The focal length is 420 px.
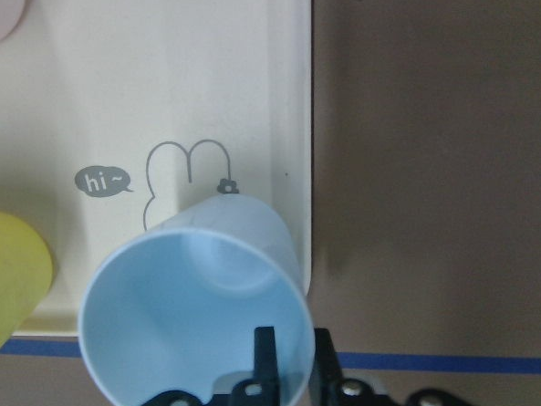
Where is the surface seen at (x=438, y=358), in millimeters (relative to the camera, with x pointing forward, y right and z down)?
(231, 91, 84)

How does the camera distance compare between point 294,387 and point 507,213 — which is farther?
point 507,213

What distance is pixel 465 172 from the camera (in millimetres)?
205

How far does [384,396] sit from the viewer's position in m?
0.116

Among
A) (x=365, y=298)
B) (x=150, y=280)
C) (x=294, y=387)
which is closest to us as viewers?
(x=294, y=387)

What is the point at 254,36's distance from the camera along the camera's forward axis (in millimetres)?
192

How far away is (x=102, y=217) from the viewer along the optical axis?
0.218 meters

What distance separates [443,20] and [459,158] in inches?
2.47

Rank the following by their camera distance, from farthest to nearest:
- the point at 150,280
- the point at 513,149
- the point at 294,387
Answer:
1. the point at 513,149
2. the point at 150,280
3. the point at 294,387

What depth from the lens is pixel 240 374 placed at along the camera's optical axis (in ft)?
0.553

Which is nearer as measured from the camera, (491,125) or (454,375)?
(491,125)

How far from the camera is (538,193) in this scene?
206 millimetres

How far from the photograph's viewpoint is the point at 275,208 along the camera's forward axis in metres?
0.211

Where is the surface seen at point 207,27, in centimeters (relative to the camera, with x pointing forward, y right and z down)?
(19.2, -2.9, -8.0)

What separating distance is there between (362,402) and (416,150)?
130mm

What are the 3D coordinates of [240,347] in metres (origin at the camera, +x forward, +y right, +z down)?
(0.185, -0.013, 0.063)

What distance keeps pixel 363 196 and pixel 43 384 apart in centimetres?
21.4

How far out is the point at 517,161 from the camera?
202 mm

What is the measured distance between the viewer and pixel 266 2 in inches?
7.38

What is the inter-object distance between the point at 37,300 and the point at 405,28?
0.218 metres

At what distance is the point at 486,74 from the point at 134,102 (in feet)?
0.537

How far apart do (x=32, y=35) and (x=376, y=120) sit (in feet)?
0.546

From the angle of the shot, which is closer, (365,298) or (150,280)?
(150,280)
